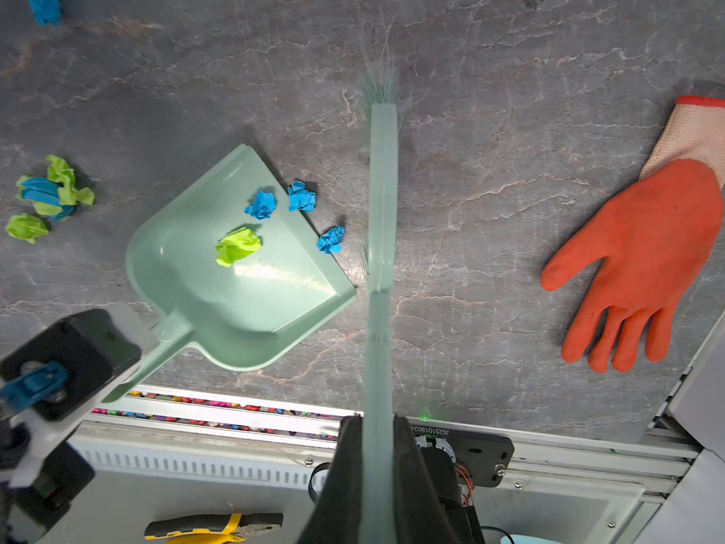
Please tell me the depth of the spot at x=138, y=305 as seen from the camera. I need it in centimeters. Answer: About 29 cm
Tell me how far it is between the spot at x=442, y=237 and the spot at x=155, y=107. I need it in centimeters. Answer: About 24 cm
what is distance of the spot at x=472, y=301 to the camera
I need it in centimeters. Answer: About 28 cm
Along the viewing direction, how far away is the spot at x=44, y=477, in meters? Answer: About 0.16 m
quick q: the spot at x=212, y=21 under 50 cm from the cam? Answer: Yes
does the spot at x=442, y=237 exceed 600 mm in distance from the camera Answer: No
